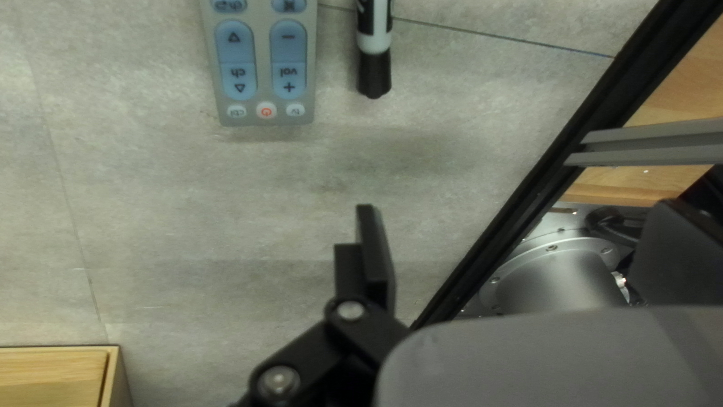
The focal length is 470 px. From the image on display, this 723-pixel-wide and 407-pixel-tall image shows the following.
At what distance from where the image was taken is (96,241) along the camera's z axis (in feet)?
1.023

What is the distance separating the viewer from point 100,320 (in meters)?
0.389

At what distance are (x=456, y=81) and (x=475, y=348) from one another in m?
0.204

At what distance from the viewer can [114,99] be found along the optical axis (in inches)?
9.14

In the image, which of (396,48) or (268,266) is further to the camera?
(268,266)

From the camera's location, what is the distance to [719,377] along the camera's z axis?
72 mm

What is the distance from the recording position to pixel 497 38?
24.1cm

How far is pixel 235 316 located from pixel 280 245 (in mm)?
113

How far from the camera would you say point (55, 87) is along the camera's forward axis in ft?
0.728

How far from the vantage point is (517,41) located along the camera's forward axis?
244 mm

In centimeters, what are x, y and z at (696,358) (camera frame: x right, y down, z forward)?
(5.2, 2.4, 7.5)

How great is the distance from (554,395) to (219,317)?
0.385 m

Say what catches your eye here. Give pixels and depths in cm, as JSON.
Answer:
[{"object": "marker", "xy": [374, 31], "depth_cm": 20.9}]

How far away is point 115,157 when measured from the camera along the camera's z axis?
0.852 ft

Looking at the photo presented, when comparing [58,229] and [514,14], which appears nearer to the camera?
[514,14]

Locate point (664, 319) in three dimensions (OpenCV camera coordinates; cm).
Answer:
(5.2, 2.0, 8.3)

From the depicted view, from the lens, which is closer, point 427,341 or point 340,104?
point 427,341

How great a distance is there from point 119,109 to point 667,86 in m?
0.312
